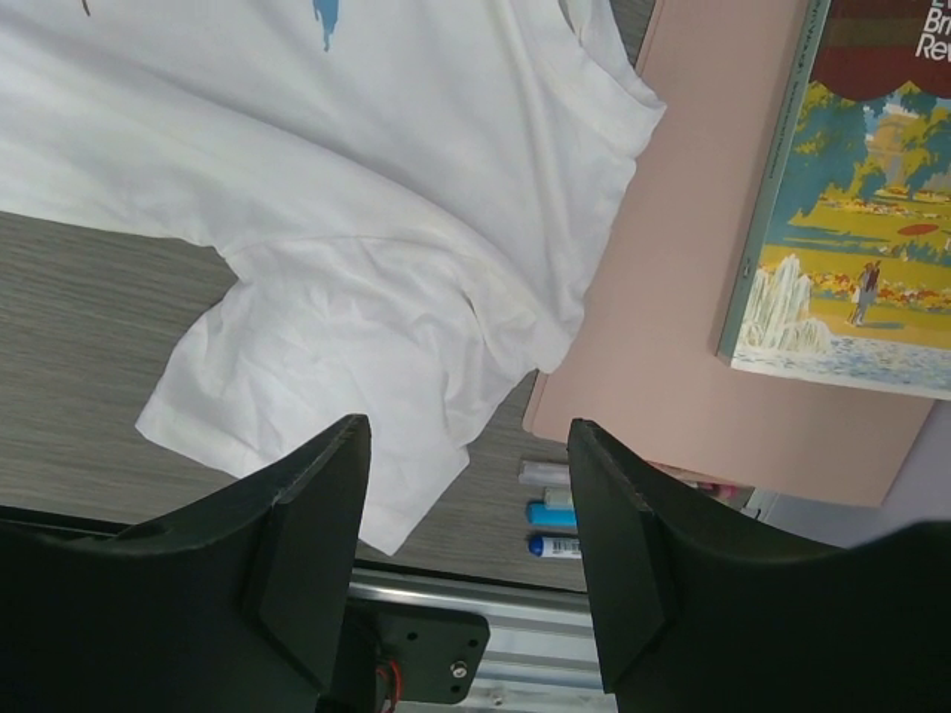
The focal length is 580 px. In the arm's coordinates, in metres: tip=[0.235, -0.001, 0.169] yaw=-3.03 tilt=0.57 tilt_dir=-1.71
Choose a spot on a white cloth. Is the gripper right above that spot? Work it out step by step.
White cloth: at (404, 184)
Going straight down, the gripper lands at: (424, 296)
Offset right in the image ≈ -0.009 m
Offset up in the image ≈ 0.053 m
Image right, in the arm's axes = (cos(yaw), sin(yaw)) = (cos(-3.03), sin(-3.03)) = (-0.994, -0.111)
Image up, in the arm's axes = (-sin(yaw), cos(yaw)) = (0.111, -0.994)
Move = offset right × image right + offset up × image up = -0.009 × (-0.994, -0.111) + 0.053 × (0.111, -0.994) = (0.015, -0.052) m
Goal = tip + move = (0.235, -0.001) + (0.015, -0.052) = (0.250, -0.053) m
Length of the move = √(0.015² + (-0.052)²) = 0.054 m
Lined up (within 0.02 m)? 0.054 ≥ 0.02, so no
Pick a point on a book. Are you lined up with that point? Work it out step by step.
Book: at (840, 300)
Going straight down, the gripper lands at: (424, 296)
Offset right in the image ≈ 0.205 m
Offset up in the image ≈ 0.001 m
Image right, in the arm's axes = (cos(yaw), sin(yaw)) = (cos(-3.03), sin(-3.03)) = (-0.994, -0.111)
Image up, in the arm's axes = (-sin(yaw), cos(yaw)) = (0.111, -0.994)
Move = offset right × image right + offset up × image up = 0.205 × (-0.994, -0.111) + 0.001 × (0.111, -0.994) = (-0.204, -0.024) m
Goal = tip + move = (0.235, -0.001) + (-0.204, -0.024) = (0.031, -0.025) m
Length of the move = √((-0.204)² + (-0.024)²) = 0.205 m
Lined up (within 0.02 m)? 0.205 ≥ 0.02, so no
